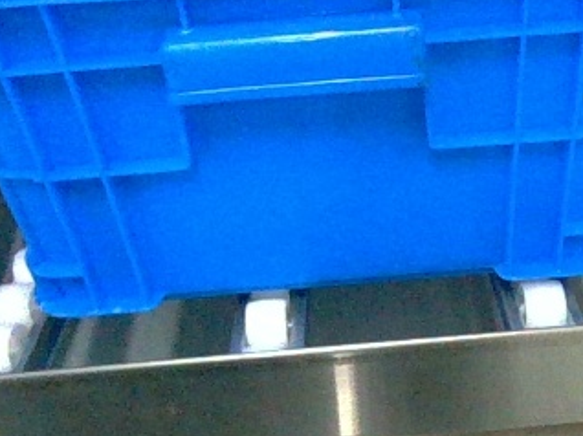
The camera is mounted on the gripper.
Depth of the big open blue crate at pixel (288, 99) from the viewer?

About 33.0 cm.

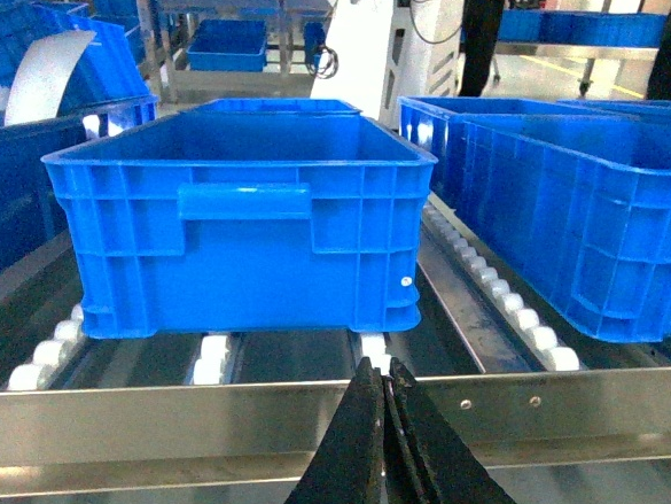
Depth of the container at pixel (247, 225) from the viewer?

About 38.1 cm.

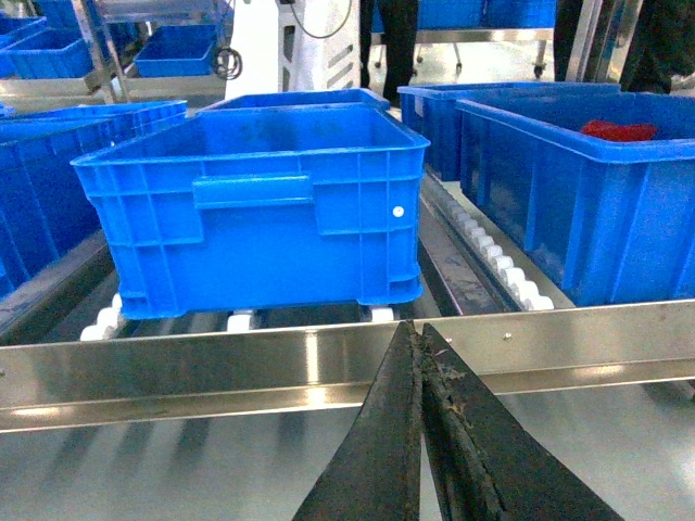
Depth of the rail at pixel (197, 370) from the viewer?

About 39.1 cm.

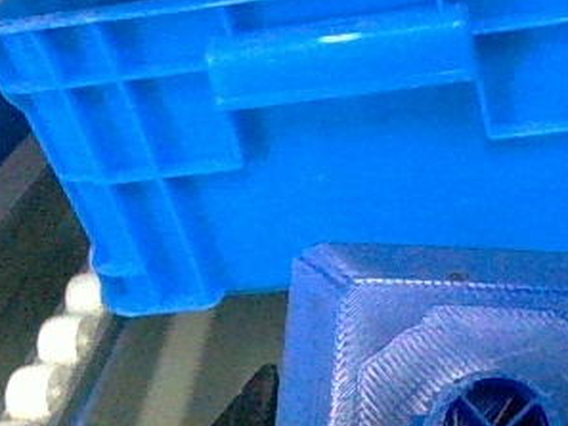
Depth of the big open blue crate at pixel (356, 10) from the viewer?

About 28.9 cm.

